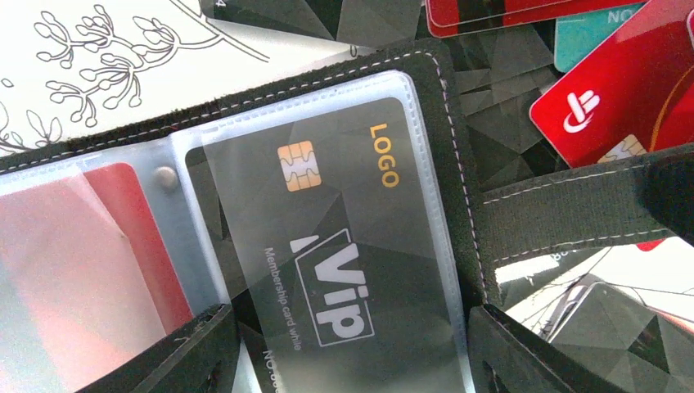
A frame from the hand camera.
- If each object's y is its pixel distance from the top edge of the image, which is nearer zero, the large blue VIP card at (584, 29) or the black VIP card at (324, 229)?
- the large blue VIP card
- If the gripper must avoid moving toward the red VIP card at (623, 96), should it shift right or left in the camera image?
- left
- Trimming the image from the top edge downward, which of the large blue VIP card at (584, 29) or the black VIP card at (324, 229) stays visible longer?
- the black VIP card
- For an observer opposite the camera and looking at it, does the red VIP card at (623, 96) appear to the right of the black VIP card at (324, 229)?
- no
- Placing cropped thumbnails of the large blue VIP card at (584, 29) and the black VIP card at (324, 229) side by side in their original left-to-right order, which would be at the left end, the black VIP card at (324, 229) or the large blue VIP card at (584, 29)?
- the black VIP card
